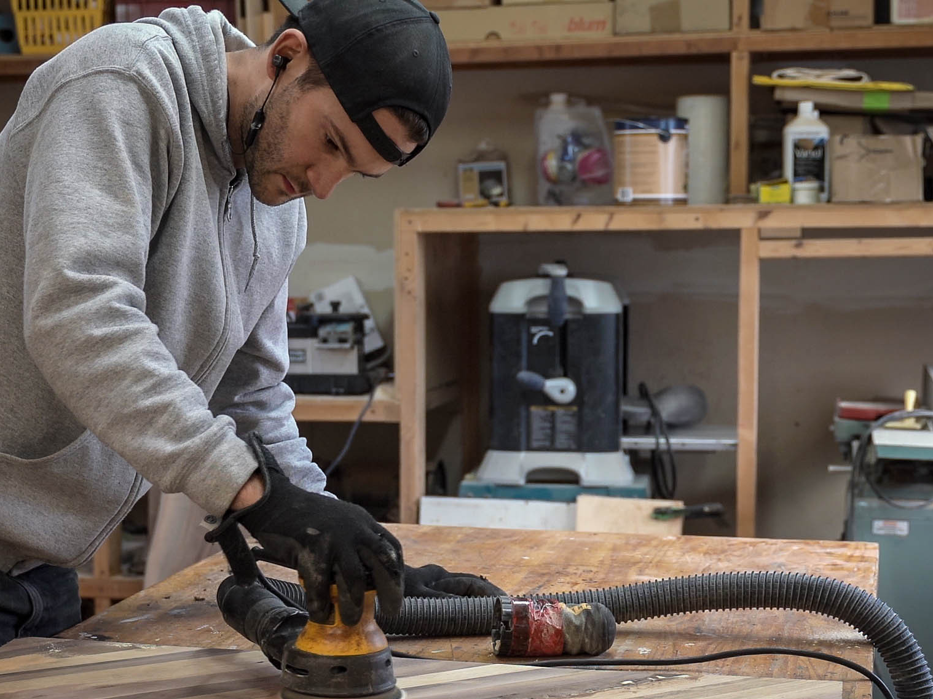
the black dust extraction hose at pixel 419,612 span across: 4.1 centimetres
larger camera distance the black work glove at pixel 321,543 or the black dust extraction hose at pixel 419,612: the black dust extraction hose
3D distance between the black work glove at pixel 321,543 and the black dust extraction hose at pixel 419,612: 34.6 centimetres
